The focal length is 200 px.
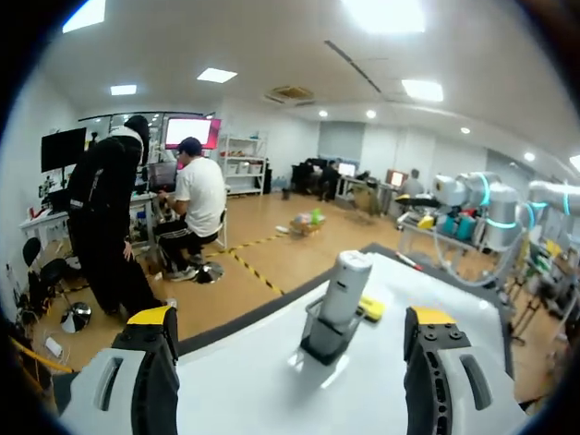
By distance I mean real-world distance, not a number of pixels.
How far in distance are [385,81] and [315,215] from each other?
253.9 cm

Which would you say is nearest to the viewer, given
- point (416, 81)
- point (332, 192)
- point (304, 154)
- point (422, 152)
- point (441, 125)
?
point (416, 81)

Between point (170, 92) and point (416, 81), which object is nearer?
point (416, 81)

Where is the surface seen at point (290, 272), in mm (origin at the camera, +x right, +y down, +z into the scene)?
(4, 556, 1911)

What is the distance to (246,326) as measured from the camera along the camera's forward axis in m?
0.331

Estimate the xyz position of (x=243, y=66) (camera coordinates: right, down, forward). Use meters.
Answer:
(-0.772, -2.491, 2.429)

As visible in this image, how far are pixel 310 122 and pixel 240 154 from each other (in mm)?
2633

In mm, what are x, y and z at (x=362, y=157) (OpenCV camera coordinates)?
(2000, -1685, 5002)

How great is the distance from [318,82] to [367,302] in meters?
3.755

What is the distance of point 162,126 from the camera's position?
4.020 m

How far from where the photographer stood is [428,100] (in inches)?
95.14

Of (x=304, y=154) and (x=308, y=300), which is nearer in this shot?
(x=308, y=300)

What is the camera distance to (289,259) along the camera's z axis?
2168 mm

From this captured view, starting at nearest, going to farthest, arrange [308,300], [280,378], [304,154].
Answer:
[280,378]
[308,300]
[304,154]

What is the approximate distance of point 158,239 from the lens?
53.02 inches

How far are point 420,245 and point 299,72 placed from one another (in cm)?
362.0

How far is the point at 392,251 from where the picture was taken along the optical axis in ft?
2.447

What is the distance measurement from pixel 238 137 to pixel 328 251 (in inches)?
139.41

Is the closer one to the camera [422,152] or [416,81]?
[416,81]

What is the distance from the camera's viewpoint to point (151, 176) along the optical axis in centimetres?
149.5

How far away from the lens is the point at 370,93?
9.806 ft

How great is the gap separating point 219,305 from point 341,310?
1.384 meters

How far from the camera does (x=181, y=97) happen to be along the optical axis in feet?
12.368
